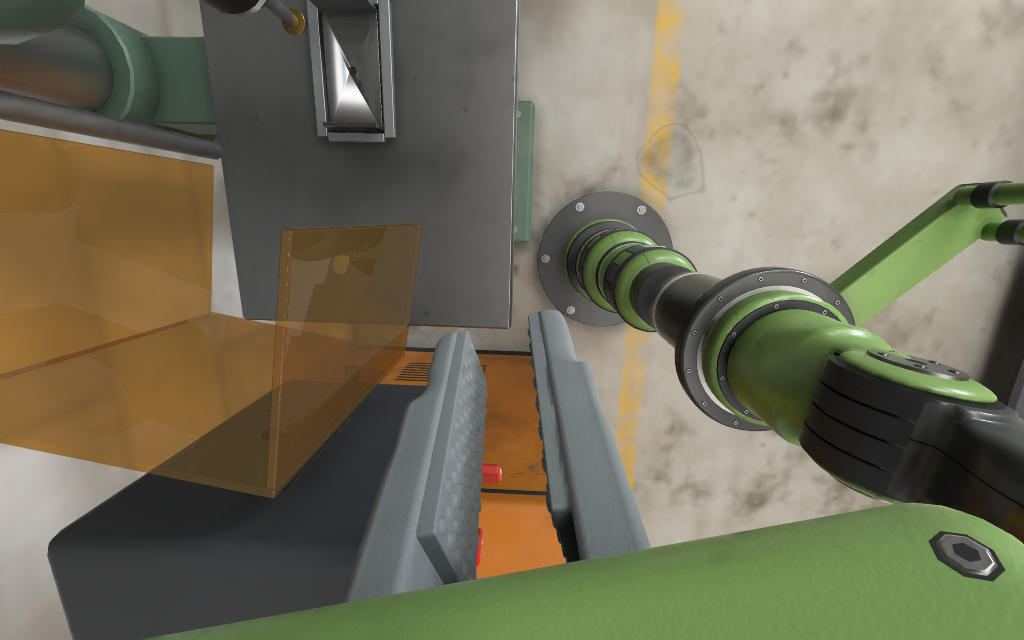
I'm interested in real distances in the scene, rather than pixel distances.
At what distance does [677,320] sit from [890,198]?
125.3 centimetres

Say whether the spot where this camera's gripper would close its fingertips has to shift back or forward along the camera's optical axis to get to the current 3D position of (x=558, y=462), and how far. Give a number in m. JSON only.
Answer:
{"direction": "back", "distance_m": 0.074}

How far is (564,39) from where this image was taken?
3.826ft

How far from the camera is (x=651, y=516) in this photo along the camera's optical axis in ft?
5.04

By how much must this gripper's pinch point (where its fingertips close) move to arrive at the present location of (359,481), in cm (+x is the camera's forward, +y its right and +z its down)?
(11.1, -9.4, 9.9)

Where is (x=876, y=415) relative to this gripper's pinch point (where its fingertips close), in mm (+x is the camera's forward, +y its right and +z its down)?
(92, 216, 53)

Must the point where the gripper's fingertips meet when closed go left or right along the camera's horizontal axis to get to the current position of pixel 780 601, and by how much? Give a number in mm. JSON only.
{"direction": "right", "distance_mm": 26}

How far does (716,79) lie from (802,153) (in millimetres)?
341

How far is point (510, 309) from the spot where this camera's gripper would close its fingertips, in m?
0.28

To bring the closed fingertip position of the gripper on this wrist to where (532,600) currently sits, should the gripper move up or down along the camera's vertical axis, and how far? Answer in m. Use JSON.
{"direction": "down", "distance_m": 0.026}

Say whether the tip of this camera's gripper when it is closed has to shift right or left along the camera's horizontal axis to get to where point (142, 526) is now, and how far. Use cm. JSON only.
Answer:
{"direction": "left", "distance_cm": 19.4}

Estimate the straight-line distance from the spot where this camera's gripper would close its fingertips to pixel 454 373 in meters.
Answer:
0.04

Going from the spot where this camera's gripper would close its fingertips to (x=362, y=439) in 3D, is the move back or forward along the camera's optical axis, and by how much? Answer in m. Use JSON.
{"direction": "forward", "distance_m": 0.159}

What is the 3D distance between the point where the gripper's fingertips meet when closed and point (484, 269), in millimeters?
273

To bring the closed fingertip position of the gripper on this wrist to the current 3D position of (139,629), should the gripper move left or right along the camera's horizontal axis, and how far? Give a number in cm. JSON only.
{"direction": "left", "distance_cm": 19.6}

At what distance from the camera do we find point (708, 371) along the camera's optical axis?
388mm

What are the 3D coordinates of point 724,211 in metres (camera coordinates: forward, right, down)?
(1.260, 0.659, -0.336)

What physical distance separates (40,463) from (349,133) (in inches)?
22.73

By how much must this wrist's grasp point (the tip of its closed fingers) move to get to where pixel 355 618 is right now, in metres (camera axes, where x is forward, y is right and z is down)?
(-0.101, -0.015, 0.030)

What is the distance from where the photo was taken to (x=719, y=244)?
4.216ft
